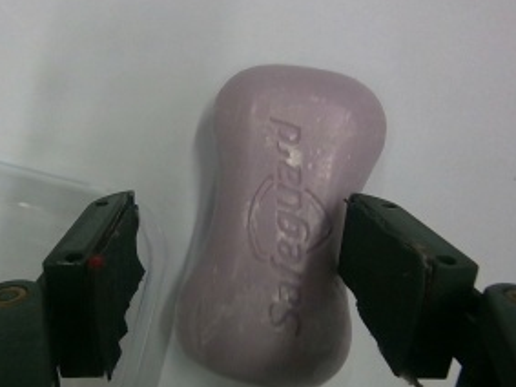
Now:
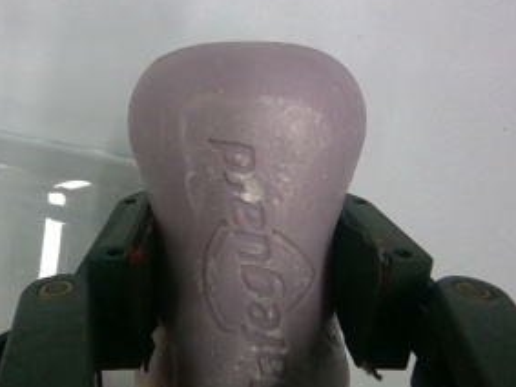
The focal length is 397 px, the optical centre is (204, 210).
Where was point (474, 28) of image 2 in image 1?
[475, 73]
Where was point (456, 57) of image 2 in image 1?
[457, 101]
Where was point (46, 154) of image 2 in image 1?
[28, 183]
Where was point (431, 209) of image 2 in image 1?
hidden
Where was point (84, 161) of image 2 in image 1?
[66, 192]
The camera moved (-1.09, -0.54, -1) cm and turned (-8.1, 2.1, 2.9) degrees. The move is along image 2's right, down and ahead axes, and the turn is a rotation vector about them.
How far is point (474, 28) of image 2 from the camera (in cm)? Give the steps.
Same point in image 1: (475, 73)
Lens distortion: small
Corrected for the turn = (475, 73) rotated by (8.1, -2.1, -2.9) degrees = (462, -3)
Parallax in y = -3 − 28 = -31 px
Pixels from centre = -3 − 210 = -213 px
Depth = (focal length × move down − pixels from centre × move ahead) ÷ parallax = (397 × (-0.54) − (-213) × (-1)) ÷ (-31) = (-214.38 − 213) ÷ (-31) = -427.38 ÷ (-31) = 13.8 cm
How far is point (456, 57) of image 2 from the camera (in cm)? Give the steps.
Same point in image 1: (457, 101)
Lens distortion: small
Corrected for the turn = (457, 101) rotated by (8.1, -2.1, -2.9) degrees = (442, 28)
Parallax in y = 28 − 57 = -29 px
Pixels from centre = 28 − 210 = -182 px
Depth = (focal length × move down − pixels from centre × move ahead) ÷ parallax = (397 × (-0.54) − (-182) × (-1)) ÷ (-29) = (-214.38 − 182) ÷ (-29) = -396.38 ÷ (-29) = 13.7 cm
